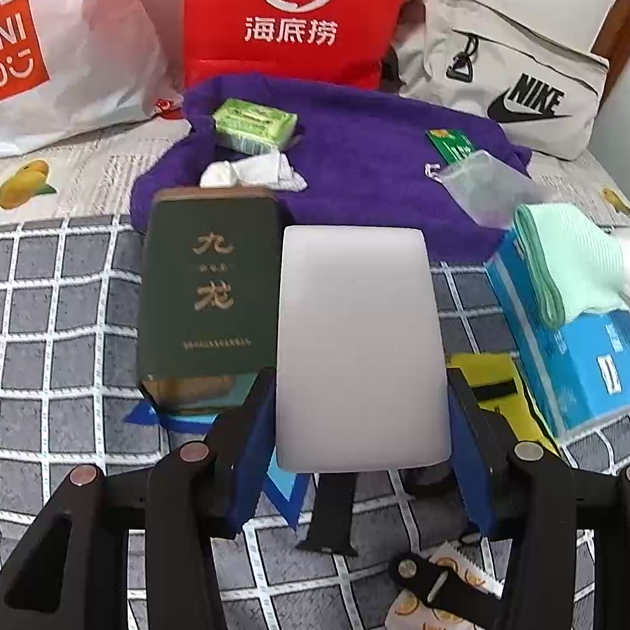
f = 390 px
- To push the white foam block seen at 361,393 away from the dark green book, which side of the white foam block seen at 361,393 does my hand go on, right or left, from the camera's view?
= left
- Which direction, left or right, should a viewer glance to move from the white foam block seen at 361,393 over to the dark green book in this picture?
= left
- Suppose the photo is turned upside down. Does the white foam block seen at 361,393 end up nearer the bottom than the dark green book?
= no
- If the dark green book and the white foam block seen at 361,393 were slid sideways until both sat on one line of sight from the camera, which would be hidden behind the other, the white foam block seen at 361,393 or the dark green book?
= the dark green book
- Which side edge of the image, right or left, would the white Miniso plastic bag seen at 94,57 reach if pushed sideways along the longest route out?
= right
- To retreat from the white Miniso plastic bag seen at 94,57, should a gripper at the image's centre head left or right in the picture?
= right
